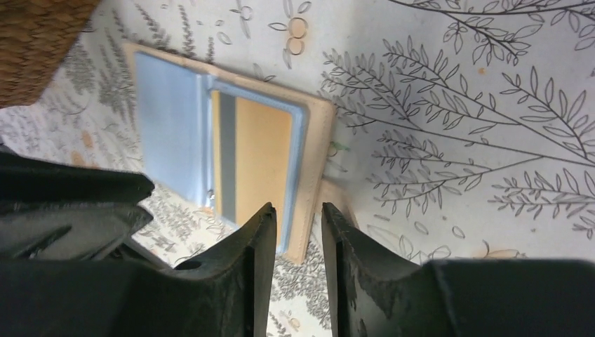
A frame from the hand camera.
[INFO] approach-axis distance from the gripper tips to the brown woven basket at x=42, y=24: 13.0 cm.
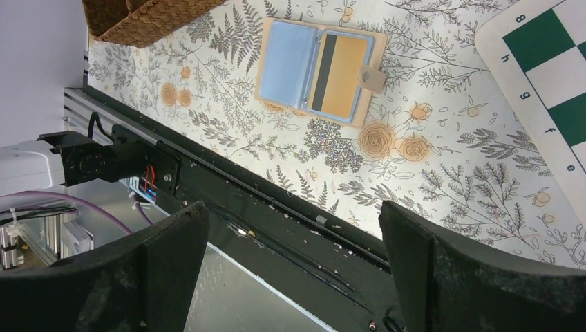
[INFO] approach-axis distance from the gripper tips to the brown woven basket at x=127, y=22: 32.9 cm.
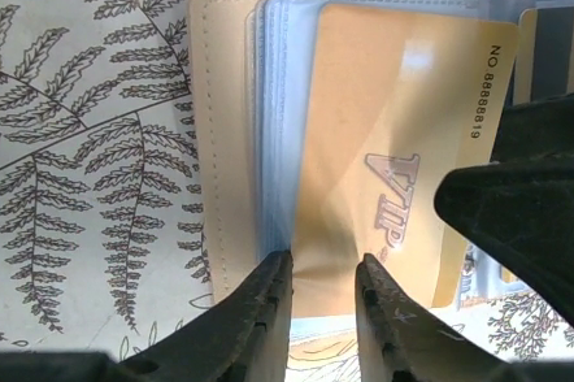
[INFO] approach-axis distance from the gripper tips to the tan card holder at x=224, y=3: 3.3 cm.
